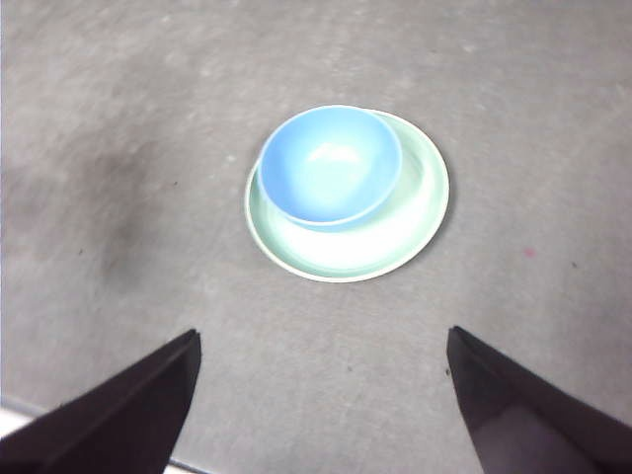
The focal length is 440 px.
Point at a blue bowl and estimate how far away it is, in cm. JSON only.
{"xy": [330, 166], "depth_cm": 48.3}
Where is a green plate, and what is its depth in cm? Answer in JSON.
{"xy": [395, 242], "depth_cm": 42.5}
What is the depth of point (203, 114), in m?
0.55
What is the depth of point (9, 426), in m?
0.41
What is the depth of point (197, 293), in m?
0.44
